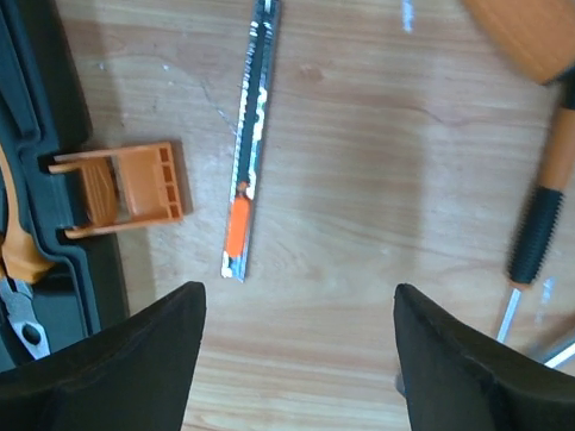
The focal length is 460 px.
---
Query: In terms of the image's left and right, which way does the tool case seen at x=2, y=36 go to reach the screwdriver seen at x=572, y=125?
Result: Right
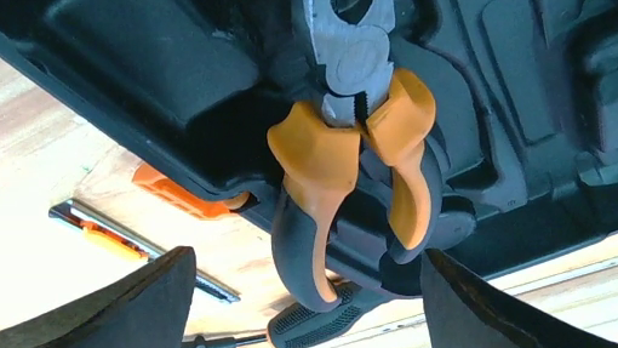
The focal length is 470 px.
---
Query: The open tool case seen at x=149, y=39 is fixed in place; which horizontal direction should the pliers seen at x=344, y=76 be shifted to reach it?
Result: Left
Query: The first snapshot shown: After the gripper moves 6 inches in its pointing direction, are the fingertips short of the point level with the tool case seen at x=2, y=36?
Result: No
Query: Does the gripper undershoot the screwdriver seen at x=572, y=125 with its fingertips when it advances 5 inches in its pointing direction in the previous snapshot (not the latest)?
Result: No
